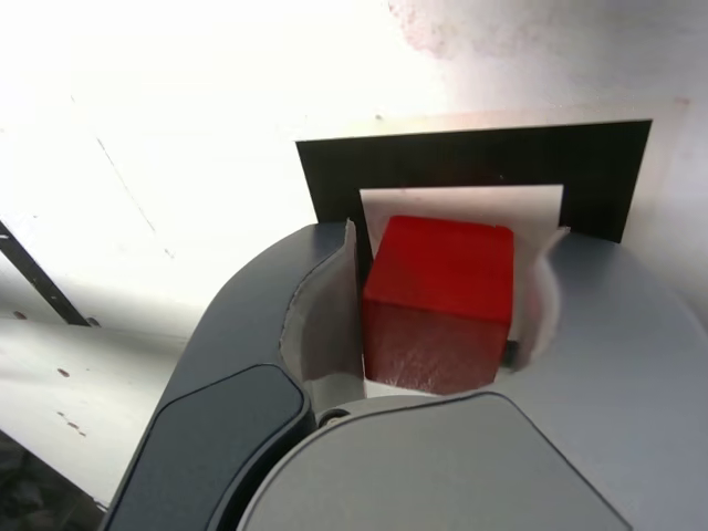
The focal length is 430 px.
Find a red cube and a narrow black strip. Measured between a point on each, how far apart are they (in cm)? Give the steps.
Red cube: at (438, 292), depth: about 11.7 cm
Narrow black strip: at (48, 288), depth: about 24.4 cm
Gap across the image: about 19.6 cm
Depth gap = 24.4 - 11.7 = 12.7 cm
Distance = sqrt(gap across the image^2 + depth gap^2) = sqrt(19.6^2 + 12.7^2) = 23.4 cm
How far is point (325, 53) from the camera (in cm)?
11.7
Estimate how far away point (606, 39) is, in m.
0.098
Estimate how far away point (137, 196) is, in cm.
17.4
